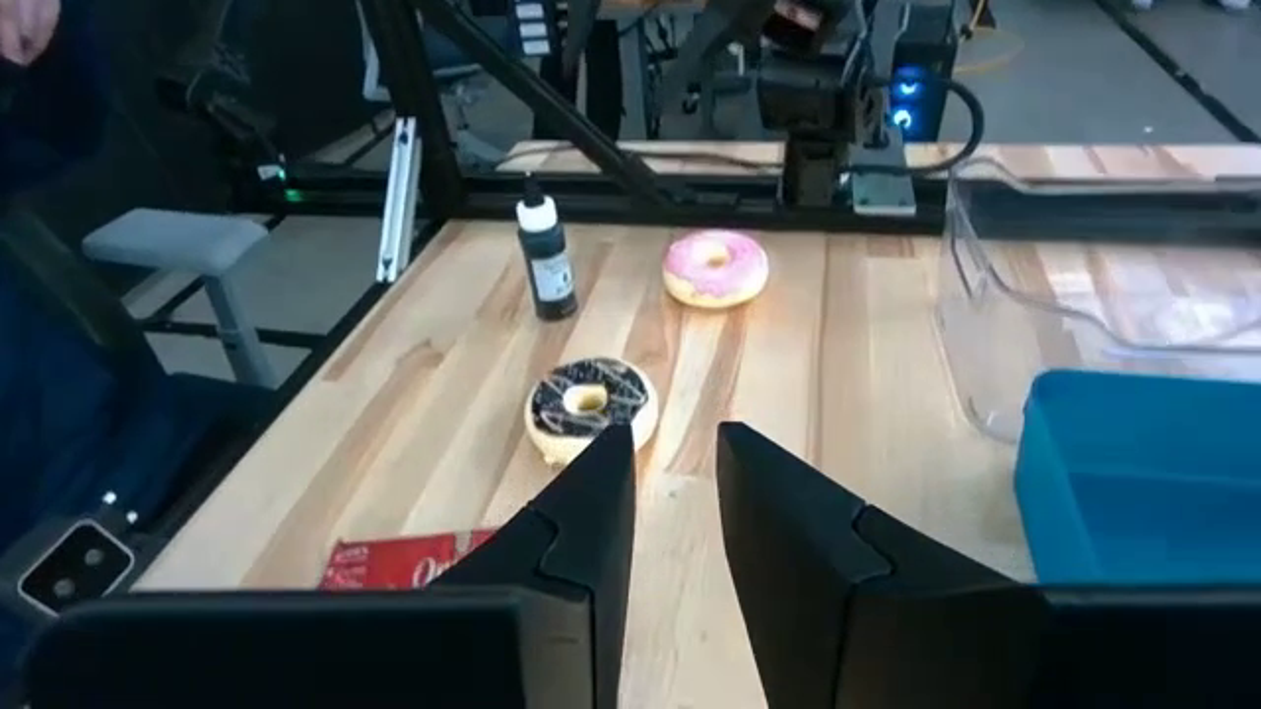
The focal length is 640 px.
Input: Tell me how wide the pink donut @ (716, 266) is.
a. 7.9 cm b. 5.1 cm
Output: a.
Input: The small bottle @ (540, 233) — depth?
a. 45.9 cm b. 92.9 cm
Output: a.
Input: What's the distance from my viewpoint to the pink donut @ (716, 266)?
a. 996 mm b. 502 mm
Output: b.
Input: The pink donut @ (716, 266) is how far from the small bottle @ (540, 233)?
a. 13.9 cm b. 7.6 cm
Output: a.
